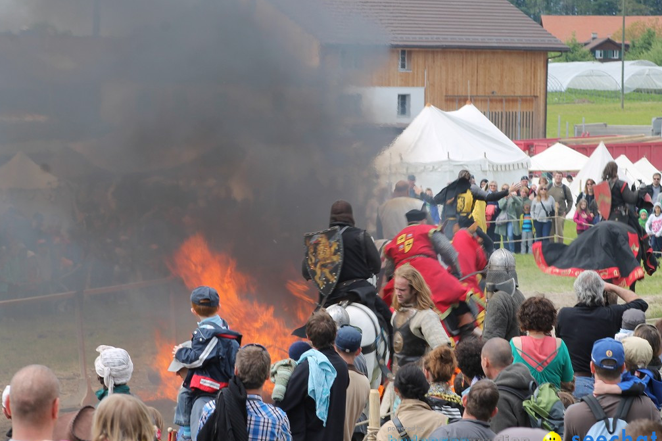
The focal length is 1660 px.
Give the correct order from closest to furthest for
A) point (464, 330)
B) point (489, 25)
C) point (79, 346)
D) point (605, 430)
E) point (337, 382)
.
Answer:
point (605, 430)
point (337, 382)
point (464, 330)
point (79, 346)
point (489, 25)

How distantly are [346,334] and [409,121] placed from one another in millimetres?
38033

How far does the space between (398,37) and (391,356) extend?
2039 inches

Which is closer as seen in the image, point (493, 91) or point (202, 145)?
point (202, 145)

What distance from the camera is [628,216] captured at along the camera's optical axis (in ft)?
64.6

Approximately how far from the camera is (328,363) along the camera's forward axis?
921 cm

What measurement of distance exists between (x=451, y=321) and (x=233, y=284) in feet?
21.3

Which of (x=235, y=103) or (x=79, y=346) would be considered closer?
(x=79, y=346)

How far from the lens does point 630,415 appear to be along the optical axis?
771 cm

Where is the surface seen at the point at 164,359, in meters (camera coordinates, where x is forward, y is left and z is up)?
(17.82, 1.79, -1.49)

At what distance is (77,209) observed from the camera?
70.2 feet

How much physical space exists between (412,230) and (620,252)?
4.51 meters

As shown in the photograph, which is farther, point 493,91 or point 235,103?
point 493,91

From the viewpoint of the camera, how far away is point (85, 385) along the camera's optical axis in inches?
656

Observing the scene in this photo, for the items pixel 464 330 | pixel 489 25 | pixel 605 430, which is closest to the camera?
pixel 605 430

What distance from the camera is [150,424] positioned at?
21.0ft

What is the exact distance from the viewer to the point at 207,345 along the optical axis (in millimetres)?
9527

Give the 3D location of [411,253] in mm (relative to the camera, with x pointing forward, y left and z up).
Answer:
(13410, -654, -266)

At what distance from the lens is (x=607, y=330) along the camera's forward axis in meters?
10.9

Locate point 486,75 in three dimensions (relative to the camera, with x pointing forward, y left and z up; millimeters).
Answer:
(67408, -6333, 5906)

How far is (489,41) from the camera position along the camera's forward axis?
6628cm

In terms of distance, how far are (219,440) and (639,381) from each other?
2.05 meters

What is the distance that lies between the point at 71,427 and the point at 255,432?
3.44 feet
